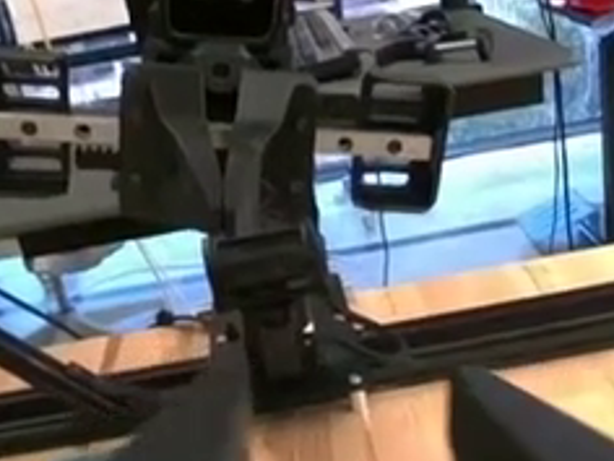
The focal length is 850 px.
what depth is the surface at <157, 141> at 1.0 ft.
What distance separates the surface at <191, 339> from the camera? 2.6 ft.
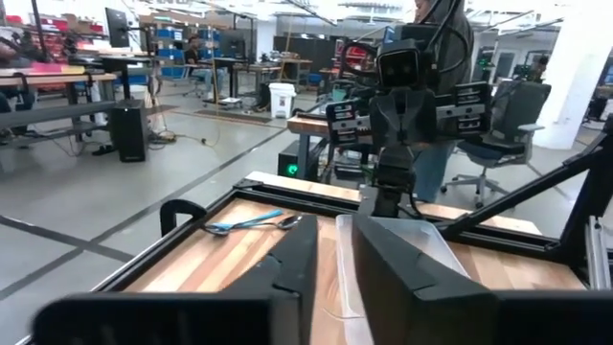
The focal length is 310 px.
what depth is the surface at <398, 106> at 1.2 ft.
What distance separates the surface at <225, 225> from the camera? 2.1 ft.
